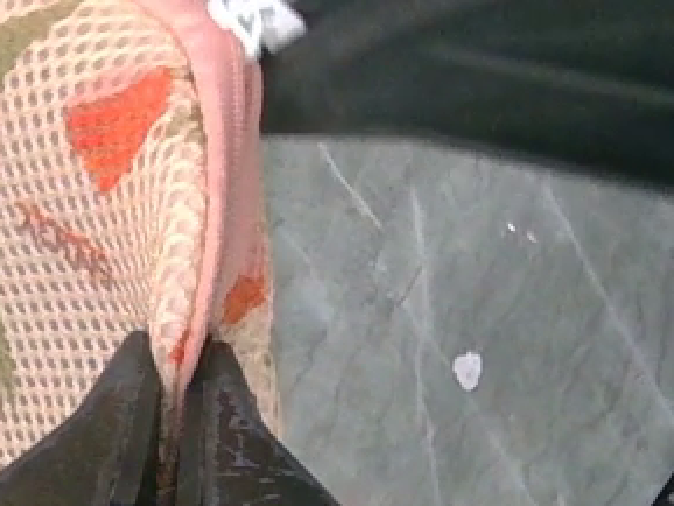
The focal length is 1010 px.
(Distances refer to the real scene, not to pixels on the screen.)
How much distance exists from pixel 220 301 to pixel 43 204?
38mm

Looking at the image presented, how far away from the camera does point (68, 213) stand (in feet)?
0.491

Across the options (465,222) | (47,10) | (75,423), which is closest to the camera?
(75,423)

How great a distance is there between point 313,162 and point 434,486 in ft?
0.330

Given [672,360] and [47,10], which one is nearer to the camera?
[47,10]

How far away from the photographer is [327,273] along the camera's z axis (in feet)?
0.944

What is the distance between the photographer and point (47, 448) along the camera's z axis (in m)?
0.096

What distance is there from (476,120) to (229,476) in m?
0.088

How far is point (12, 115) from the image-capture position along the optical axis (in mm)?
156

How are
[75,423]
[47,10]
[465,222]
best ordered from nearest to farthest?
[75,423] → [47,10] → [465,222]

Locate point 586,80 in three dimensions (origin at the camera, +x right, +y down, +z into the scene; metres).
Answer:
(0.034, -0.024, 0.144)

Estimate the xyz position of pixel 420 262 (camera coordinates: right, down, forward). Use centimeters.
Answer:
(2.3, 0.3, 29.5)

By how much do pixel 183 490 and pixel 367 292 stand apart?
0.203 metres

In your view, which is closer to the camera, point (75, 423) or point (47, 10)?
point (75, 423)

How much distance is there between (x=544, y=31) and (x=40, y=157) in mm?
77

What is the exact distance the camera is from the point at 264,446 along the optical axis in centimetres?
10.0

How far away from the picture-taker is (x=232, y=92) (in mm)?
141

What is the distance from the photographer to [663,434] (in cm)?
31.7

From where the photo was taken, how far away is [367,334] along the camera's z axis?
0.291 meters

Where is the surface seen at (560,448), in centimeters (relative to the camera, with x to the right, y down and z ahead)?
(6.5, 5.8, 30.8)

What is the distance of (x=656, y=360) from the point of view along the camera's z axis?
31.5cm

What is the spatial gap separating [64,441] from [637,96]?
9.1cm
